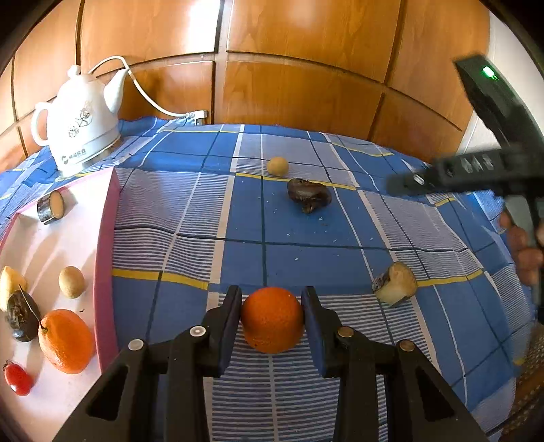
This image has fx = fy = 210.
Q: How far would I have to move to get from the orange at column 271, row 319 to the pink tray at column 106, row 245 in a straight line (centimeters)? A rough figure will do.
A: Around 14cm
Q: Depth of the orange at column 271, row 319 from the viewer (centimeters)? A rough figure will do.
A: Around 10cm
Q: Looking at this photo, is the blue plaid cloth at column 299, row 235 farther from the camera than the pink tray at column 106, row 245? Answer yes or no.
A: Yes
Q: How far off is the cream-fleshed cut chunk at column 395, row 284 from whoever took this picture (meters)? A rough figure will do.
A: Around 0.14m
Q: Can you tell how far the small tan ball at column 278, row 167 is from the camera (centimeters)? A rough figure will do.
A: Around 25cm
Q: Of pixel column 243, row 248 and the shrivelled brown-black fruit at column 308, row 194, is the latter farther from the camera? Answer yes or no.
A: Yes
